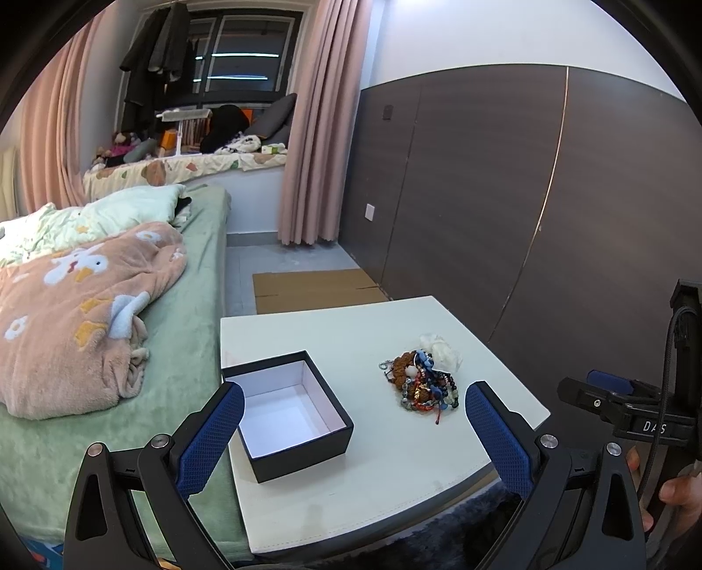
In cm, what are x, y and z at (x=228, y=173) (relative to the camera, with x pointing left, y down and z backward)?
(79.4, -83.7, -144.4)

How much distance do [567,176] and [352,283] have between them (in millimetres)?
1199

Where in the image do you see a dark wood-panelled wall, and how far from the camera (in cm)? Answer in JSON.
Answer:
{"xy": [505, 184], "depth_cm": 70.0}

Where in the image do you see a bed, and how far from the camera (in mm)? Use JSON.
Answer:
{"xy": [184, 307], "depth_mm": 433}

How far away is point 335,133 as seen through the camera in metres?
1.467

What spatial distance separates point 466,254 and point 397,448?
0.804 m

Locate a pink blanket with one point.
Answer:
(79, 307)

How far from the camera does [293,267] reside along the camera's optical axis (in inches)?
62.24

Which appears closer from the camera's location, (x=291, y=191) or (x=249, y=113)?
(x=291, y=191)

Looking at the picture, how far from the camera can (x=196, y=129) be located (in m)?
1.655

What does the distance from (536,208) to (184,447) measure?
86.4cm

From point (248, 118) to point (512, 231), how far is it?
2.326 metres

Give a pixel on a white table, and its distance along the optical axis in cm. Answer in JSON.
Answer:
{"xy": [373, 474], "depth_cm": 24.5}

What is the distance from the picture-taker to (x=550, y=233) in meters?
0.589

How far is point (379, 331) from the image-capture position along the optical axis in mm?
462

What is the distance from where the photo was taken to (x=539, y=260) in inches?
24.97

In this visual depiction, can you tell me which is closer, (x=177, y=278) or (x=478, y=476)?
(x=478, y=476)

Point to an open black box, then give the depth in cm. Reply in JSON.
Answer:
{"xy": [288, 412], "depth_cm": 29.5}

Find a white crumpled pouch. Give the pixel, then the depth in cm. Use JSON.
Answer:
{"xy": [441, 351], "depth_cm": 36.1}

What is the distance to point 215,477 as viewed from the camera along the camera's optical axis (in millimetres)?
211

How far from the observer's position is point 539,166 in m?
0.572

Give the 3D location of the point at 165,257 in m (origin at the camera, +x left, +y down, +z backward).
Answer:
(0.456, -0.114, -0.535)
